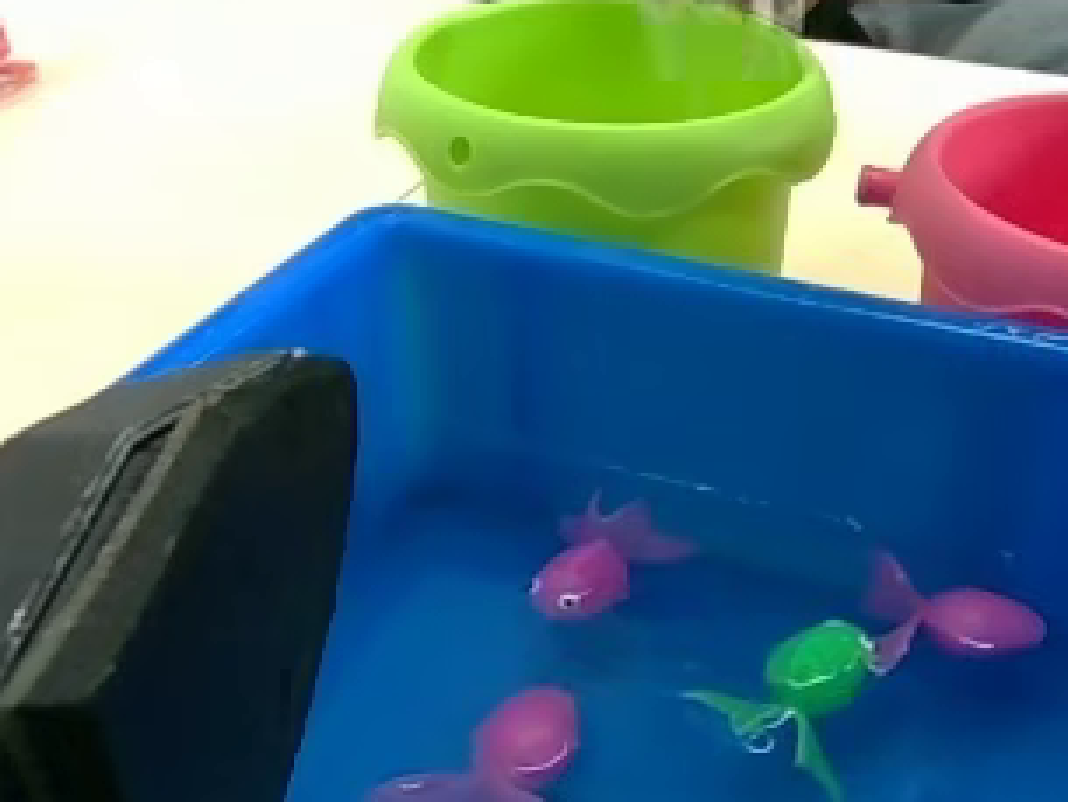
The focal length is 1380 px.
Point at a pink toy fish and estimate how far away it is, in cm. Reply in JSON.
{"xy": [590, 576], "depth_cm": 29.1}
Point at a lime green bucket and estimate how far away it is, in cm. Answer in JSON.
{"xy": [716, 131], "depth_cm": 31.5}
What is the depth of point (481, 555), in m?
0.305
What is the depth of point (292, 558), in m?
0.082
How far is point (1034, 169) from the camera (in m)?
0.352
